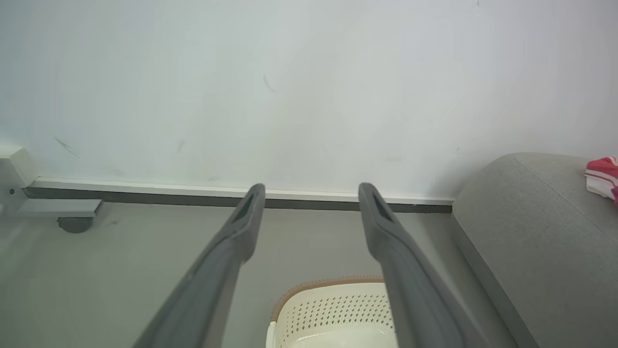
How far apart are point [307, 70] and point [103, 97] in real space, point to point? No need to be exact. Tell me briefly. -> Looks like 415 mm.
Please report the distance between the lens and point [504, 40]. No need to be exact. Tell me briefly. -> That's 485 mm.
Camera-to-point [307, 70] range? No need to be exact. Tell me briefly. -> I'd estimate 481 mm.
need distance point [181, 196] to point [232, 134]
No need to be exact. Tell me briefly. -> Around 240 mm.
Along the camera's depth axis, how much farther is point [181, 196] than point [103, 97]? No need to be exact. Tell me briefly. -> About 176 mm.
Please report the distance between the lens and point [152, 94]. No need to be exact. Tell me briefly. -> Its depth is about 467 mm.
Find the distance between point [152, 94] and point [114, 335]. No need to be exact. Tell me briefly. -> Just about 458 mm.
